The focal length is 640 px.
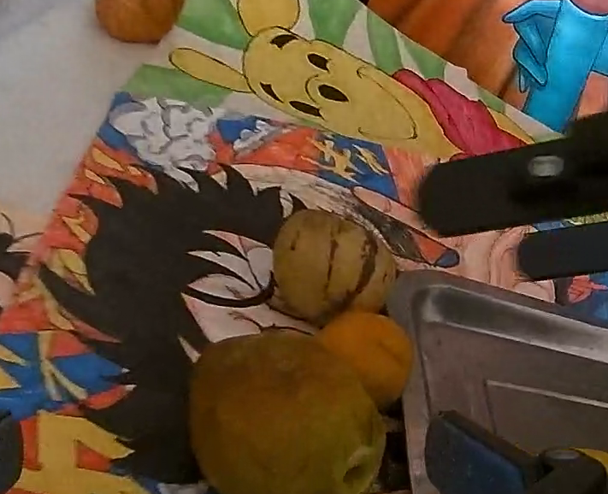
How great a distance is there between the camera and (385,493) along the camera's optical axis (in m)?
0.208

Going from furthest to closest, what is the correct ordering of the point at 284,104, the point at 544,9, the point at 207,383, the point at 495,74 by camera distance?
the point at 495,74 > the point at 544,9 > the point at 284,104 > the point at 207,383

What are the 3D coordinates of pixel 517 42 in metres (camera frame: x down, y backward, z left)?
(-0.252, -0.728, -0.270)

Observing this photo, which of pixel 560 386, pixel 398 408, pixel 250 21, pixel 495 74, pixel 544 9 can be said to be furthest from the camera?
pixel 495 74

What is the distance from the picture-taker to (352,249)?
0.240m

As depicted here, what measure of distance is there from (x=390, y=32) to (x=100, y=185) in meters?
0.365

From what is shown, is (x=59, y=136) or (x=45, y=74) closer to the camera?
(x=59, y=136)

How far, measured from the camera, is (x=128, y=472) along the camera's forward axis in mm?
175

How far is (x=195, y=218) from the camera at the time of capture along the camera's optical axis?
28.7 centimetres

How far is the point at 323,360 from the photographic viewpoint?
0.173 metres

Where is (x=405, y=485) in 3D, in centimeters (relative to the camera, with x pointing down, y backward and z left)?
(8.4, -21.3, -3.8)

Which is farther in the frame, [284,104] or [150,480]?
[284,104]

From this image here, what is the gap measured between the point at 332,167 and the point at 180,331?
0.500 ft

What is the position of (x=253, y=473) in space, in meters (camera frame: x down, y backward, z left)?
(0.058, -0.155, 0.012)

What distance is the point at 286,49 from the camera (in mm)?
480

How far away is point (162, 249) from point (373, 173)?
141mm

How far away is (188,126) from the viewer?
1.120ft

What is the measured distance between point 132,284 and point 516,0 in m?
0.646

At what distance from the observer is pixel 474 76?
2.493ft

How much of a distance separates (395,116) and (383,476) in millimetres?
321

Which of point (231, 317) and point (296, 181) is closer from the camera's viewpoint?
point (231, 317)

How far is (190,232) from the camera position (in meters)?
0.276

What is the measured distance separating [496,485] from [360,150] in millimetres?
272
